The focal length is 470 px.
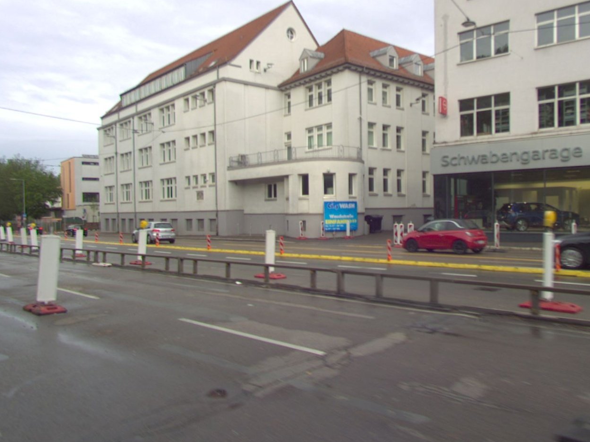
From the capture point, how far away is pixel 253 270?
15078 mm

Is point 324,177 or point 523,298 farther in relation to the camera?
point 324,177

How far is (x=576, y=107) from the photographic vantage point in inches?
917

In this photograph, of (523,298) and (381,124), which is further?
(381,124)

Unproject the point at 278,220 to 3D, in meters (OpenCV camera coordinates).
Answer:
(-1.39, -0.10, 39.48)

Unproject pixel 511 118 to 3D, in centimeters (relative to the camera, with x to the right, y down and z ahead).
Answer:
(1180, -544, 2508)

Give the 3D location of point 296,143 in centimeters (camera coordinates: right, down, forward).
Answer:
(11, -697, 4358)

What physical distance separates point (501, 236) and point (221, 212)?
1104 inches

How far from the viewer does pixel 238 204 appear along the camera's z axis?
42437 mm

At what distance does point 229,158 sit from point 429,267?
1188 inches

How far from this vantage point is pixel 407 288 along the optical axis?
997cm

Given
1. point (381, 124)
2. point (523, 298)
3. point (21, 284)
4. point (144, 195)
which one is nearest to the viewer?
point (523, 298)

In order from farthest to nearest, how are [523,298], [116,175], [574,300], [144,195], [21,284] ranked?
[116,175]
[144,195]
[21,284]
[523,298]
[574,300]

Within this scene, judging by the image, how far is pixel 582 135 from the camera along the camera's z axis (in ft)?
74.7

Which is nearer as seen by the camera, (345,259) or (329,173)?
(345,259)

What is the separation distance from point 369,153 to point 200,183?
1623cm

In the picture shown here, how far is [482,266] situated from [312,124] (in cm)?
3046

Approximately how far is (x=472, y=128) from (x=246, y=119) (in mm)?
20055

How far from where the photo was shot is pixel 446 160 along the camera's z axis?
2732 cm

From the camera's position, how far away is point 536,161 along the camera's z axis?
24.2 m

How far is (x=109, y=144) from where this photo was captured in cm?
6398

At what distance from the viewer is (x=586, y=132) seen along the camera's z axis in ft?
74.3

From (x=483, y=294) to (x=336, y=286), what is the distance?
9.32 feet
